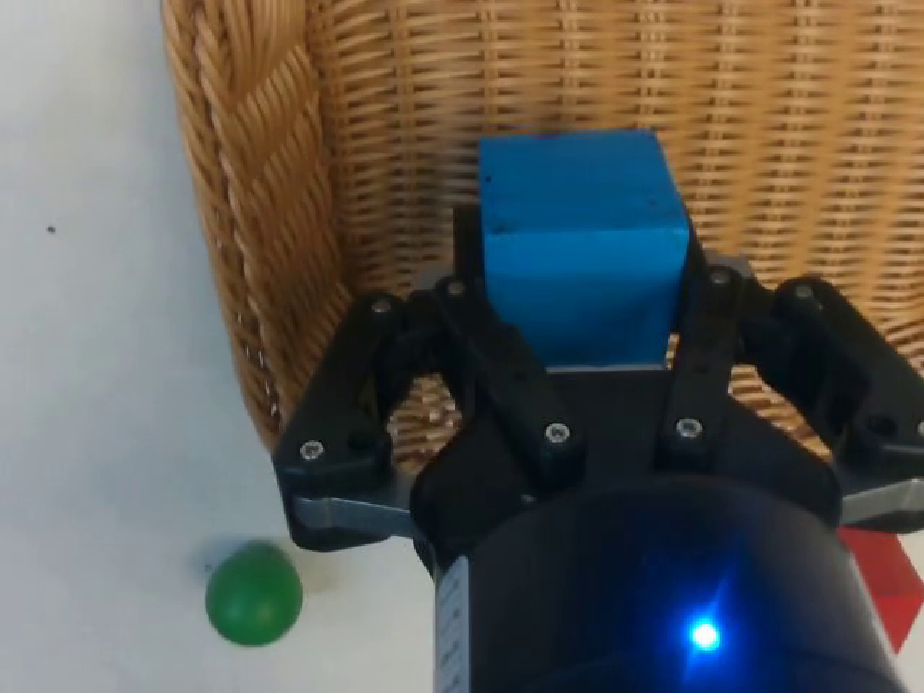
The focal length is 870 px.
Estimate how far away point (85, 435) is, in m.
0.37
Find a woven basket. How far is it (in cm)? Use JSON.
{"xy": [335, 116], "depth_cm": 27.9}
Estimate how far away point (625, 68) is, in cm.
27.5
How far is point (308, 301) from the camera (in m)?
0.29
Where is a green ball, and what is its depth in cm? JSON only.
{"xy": [254, 588], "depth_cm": 38.9}
